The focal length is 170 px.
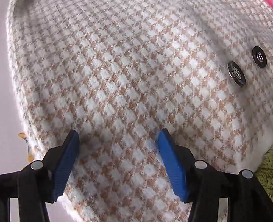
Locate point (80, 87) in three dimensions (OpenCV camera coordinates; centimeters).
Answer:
(-4.5, -1.9, 12.9)

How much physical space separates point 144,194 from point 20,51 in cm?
16.8

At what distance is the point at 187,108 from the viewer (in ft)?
0.427

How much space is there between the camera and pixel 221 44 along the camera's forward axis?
14.8cm

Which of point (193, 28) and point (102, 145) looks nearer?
point (102, 145)

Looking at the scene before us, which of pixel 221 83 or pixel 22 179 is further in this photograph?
pixel 221 83

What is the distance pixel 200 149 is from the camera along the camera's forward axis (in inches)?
4.74

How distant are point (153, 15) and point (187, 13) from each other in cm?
3.8

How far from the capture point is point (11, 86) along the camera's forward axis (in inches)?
5.08

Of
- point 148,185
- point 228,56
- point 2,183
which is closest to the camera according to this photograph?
point 2,183

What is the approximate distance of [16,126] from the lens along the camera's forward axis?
4.67 inches

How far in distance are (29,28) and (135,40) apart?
0.123 meters

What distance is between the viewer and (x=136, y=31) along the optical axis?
0.507 ft

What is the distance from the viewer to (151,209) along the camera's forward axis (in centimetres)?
10.4

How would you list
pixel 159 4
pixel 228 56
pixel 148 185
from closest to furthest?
pixel 148 185 → pixel 228 56 → pixel 159 4

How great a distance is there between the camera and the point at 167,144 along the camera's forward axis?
10.2cm

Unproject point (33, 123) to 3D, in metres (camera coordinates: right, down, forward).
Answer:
(-0.076, 0.011, 0.110)

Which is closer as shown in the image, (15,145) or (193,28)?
(15,145)

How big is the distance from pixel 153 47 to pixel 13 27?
0.164 m

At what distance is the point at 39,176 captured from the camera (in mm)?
66

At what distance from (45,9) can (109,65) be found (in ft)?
0.430

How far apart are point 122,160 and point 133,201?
31mm

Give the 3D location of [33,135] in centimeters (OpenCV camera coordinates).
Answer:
(-7.5, 2.0, 10.7)
